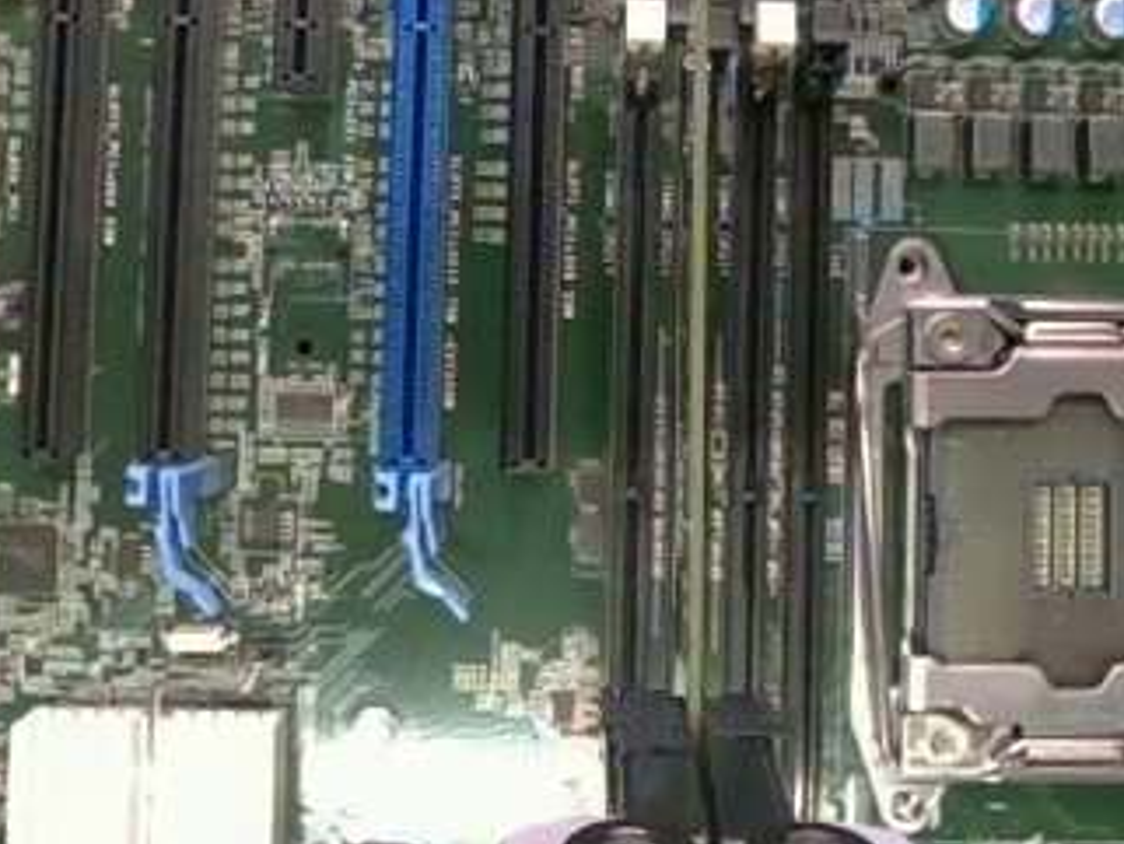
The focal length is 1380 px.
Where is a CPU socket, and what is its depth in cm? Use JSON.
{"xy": [1073, 576], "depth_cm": 24.1}
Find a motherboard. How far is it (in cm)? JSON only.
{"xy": [453, 239], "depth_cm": 24.4}
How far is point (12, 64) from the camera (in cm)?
24.3
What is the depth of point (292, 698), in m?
0.238
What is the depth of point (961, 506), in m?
0.241
